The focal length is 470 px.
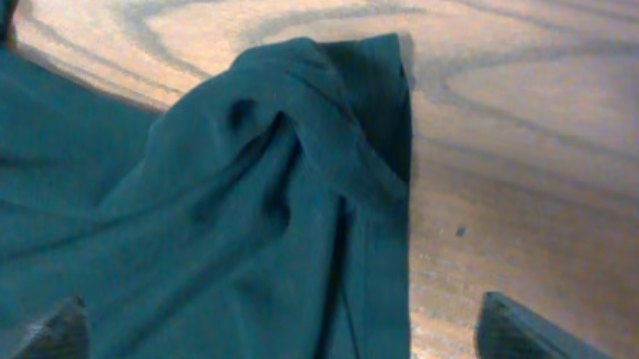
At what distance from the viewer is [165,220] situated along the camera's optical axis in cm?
24.4

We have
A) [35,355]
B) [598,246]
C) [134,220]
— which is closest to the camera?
[35,355]

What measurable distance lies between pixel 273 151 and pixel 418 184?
0.074 m

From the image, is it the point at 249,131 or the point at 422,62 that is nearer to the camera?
the point at 249,131

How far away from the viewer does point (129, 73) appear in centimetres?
29.0

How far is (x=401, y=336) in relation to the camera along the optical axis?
21.5cm

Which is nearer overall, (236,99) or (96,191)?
(236,99)

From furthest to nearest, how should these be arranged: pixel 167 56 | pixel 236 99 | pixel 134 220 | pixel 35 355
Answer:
pixel 167 56 → pixel 134 220 → pixel 236 99 → pixel 35 355

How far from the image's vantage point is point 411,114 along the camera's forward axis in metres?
0.249

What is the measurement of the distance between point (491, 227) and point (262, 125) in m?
0.117

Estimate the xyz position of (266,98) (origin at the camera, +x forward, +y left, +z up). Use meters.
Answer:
(0.190, 0.022, 0.034)

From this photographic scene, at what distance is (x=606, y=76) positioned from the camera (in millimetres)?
239

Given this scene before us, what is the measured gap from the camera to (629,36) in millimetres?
244

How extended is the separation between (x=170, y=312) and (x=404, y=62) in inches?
7.16

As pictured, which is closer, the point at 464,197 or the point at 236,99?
the point at 236,99

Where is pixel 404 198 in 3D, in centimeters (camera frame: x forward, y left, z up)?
(23.3, -4.1, -0.9)

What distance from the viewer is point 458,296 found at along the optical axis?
21.7 cm

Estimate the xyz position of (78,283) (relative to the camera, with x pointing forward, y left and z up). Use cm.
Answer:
(24.4, 13.1, -5.7)

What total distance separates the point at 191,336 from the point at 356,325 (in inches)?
3.17

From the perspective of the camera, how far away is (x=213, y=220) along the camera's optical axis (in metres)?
0.240

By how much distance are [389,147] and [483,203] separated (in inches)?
2.04

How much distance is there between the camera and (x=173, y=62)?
0.287 metres

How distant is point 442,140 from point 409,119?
20 millimetres
